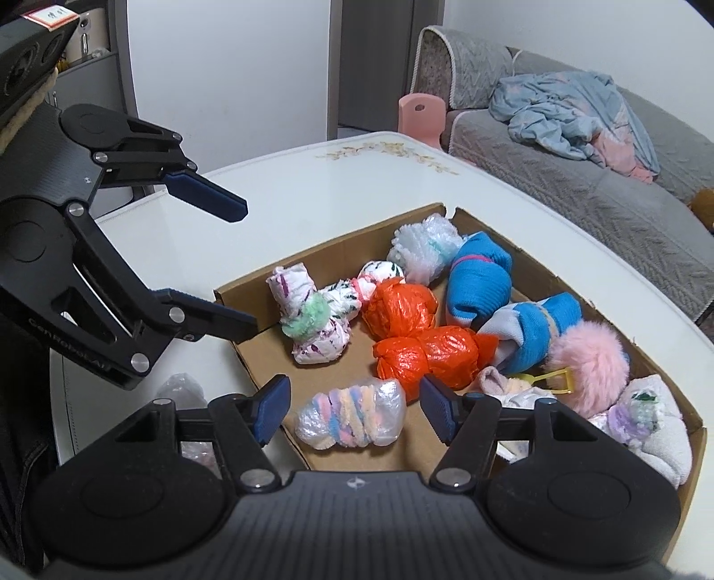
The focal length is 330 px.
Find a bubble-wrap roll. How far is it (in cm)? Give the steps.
Position in the image: (424, 249)
Opposite edges: (404, 225), (444, 268)
Size in the image = √((444 - 404)² + (268 - 225)²) = 59 px
Actual size ≈ 4.7 cm
Depth = focal length · actual size / size in the image = 330 · 4.7 / 59 = 26.3 cm
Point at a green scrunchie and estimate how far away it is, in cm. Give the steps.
Position in the image: (308, 321)
Opposite edges: (288, 336), (327, 303)
Size in the image = √((327 - 288)² + (336 - 303)²) = 51 px
Actual size ≈ 3.3 cm
Depth = focal length · actual size / size in the image = 330 · 3.3 / 51 = 21.4 cm
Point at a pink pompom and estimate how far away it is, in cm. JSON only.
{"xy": [586, 370], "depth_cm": 17.3}
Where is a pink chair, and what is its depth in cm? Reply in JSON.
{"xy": [419, 116], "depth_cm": 102.4}
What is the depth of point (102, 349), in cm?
8.4
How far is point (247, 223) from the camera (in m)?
0.353
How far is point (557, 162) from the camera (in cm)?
88.9
